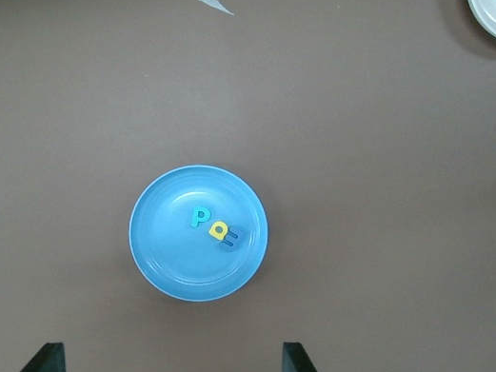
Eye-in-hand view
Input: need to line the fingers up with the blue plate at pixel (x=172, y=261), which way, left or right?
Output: left
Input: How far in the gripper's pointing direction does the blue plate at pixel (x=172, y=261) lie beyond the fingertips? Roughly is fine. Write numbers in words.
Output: thirty-eight centimetres
